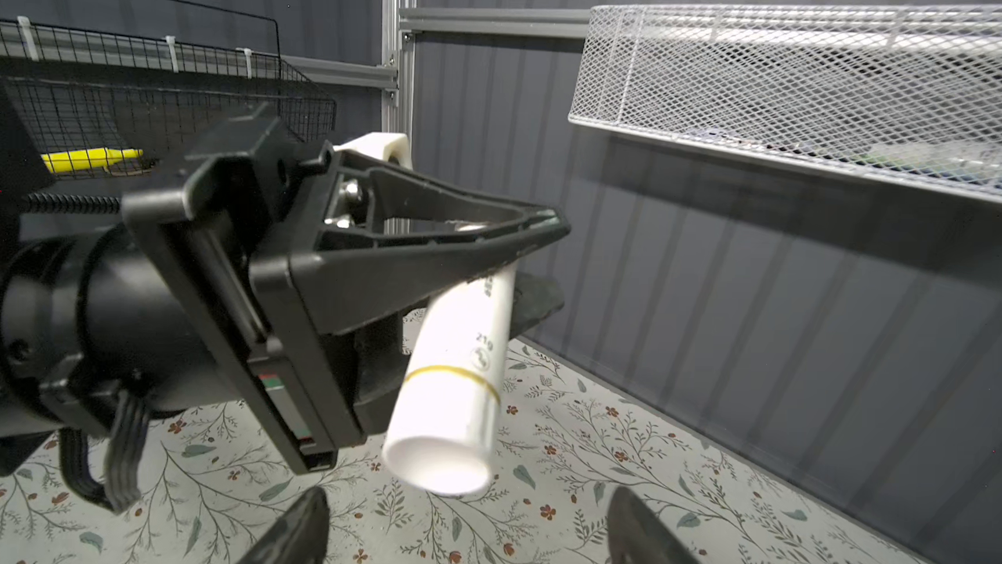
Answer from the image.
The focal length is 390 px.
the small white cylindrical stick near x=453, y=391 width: 2.3cm
